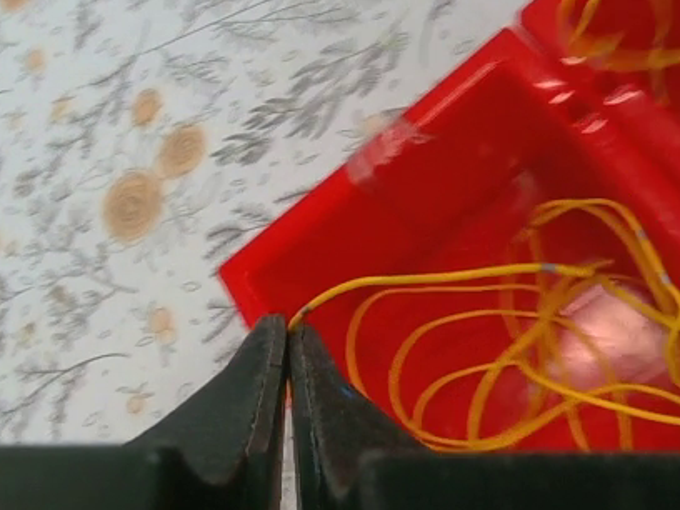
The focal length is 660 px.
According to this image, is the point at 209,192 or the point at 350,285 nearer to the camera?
the point at 350,285

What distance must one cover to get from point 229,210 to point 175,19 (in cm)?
12.2

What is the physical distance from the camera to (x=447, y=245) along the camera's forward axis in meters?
0.26

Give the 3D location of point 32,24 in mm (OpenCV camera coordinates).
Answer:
(-197, -148, 404)

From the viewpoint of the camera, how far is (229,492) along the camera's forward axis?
4.3 cm

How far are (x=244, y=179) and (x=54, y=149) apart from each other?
13.7 centimetres

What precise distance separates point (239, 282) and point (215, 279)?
10.3 cm

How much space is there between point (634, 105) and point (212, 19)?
23.9 centimetres

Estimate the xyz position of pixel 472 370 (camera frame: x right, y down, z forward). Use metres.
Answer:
(0.048, 0.042, 0.242)

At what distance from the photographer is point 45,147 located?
1.234 ft

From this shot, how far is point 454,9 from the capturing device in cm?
28.9

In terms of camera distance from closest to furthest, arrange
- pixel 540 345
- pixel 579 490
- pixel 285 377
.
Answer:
pixel 579 490 → pixel 285 377 → pixel 540 345

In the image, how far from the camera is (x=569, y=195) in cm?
24.3

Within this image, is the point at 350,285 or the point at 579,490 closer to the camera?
the point at 579,490

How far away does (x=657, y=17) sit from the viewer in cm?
20.1

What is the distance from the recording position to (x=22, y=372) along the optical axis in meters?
0.35

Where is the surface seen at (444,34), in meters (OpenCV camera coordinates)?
(0.045, -0.096, 0.288)

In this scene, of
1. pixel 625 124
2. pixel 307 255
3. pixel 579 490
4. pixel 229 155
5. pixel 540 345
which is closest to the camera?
pixel 579 490

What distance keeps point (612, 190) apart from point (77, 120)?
0.30 metres

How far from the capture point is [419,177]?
8.21 inches

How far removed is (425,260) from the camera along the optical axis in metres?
0.26

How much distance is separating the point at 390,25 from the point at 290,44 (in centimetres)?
5.1
